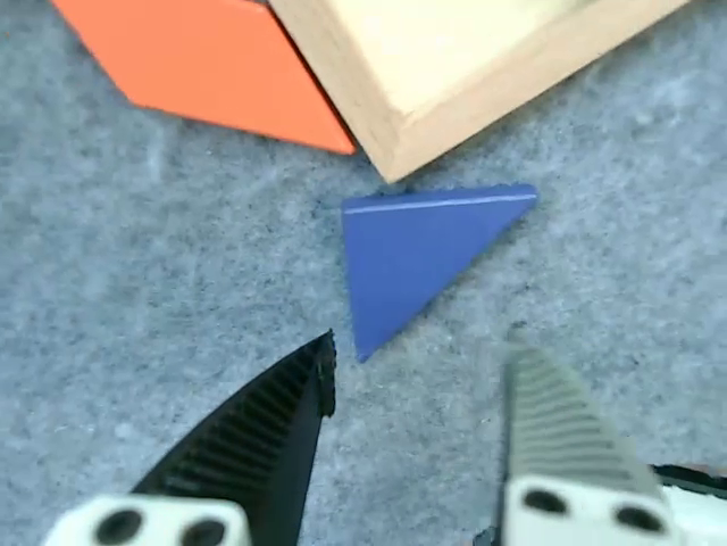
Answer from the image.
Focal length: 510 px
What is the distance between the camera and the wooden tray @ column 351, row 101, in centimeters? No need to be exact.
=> roughly 11 centimeters
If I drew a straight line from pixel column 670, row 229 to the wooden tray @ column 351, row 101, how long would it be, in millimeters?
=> roughly 92 millimeters
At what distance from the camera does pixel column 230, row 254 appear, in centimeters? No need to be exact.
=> roughly 14 centimeters
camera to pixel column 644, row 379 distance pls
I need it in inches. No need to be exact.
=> roughly 6 inches
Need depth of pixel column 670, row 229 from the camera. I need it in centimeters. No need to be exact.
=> roughly 14 centimeters
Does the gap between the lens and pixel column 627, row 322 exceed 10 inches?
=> no
